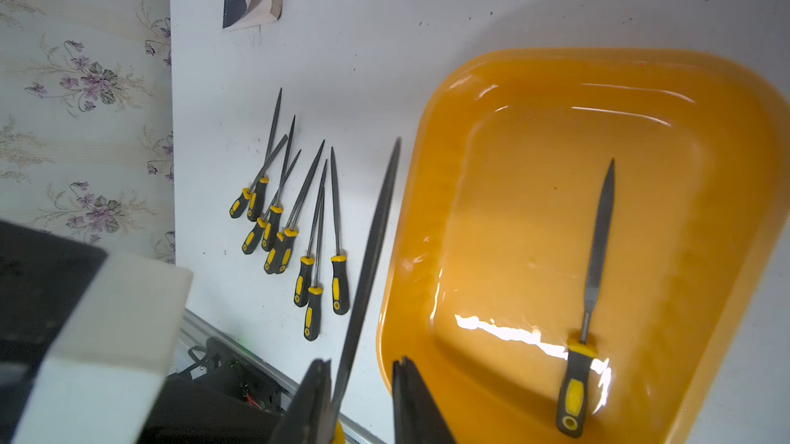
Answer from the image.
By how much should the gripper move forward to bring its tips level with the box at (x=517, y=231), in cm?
13.8 centimetres or so.
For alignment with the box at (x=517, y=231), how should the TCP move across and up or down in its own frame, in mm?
Move the gripper 123 millimetres to the right and 35 millimetres down.
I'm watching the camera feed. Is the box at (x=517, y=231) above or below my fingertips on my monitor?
In the image, the box at (x=517, y=231) is above the fingertips.
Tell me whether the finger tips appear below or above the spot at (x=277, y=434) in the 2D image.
The finger tips appear above the spot at (x=277, y=434) in the 2D image.
